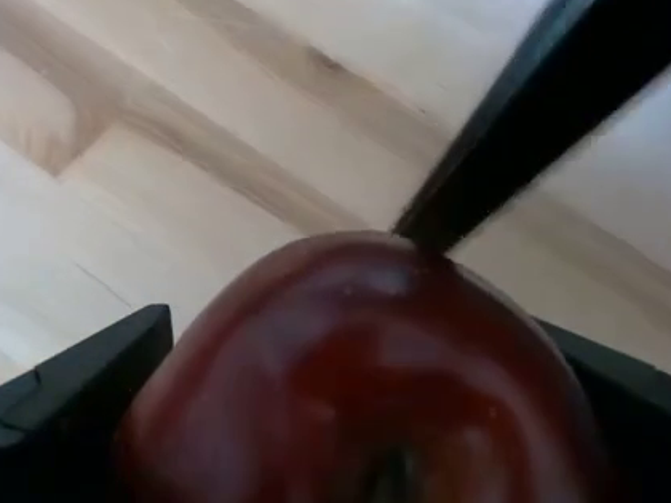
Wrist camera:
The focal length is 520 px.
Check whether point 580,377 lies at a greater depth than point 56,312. no
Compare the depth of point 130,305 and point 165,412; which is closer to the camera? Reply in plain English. Of the two, point 130,305 and point 165,412, the one nearest the camera is point 165,412.
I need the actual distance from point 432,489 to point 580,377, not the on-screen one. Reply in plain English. The real-world distance between point 432,489 and point 580,377 is approximately 1.3 inches.
